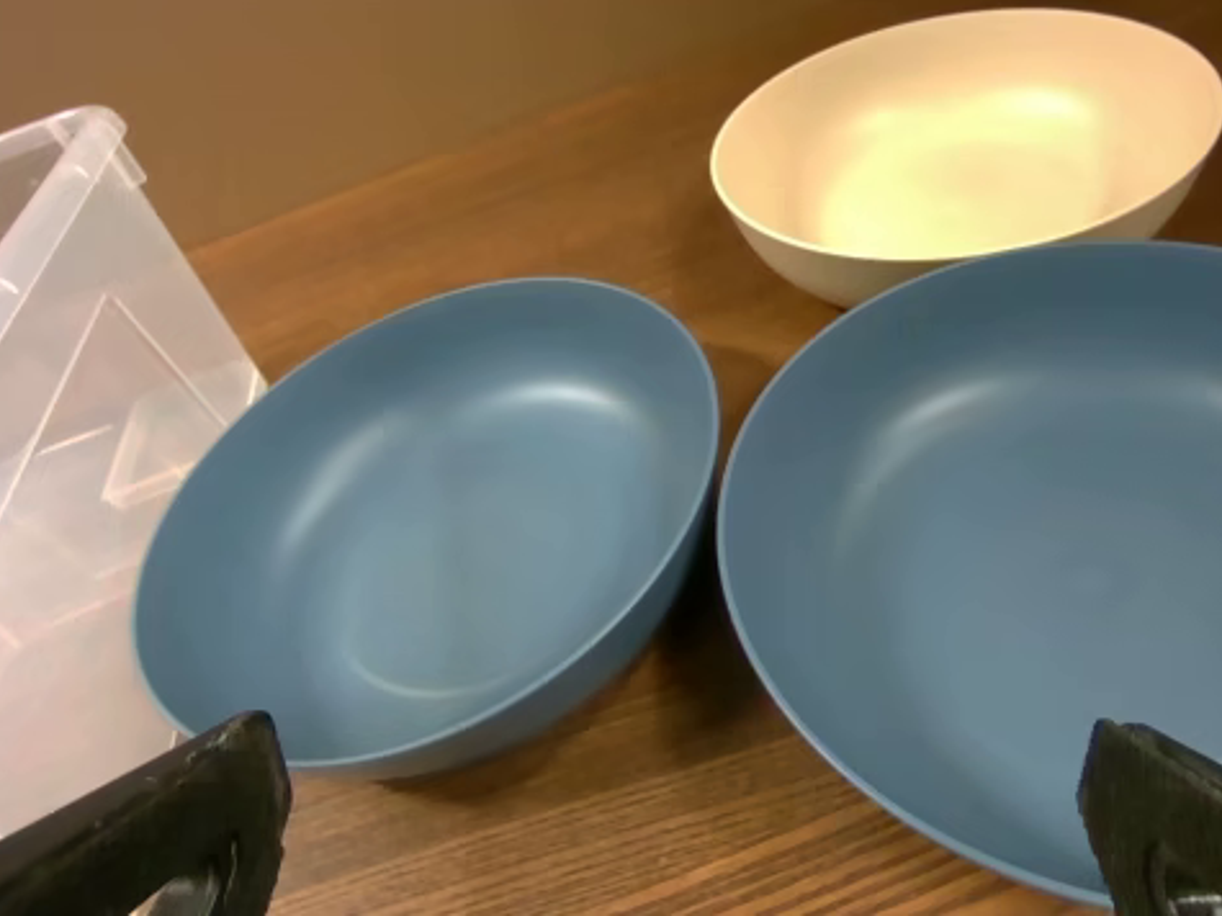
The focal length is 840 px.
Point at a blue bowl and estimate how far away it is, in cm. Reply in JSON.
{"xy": [418, 557], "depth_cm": 31.1}
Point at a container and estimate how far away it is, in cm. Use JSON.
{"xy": [75, 376], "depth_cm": 27.7}
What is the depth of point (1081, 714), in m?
0.216
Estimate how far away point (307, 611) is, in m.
0.300
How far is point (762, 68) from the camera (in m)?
0.530
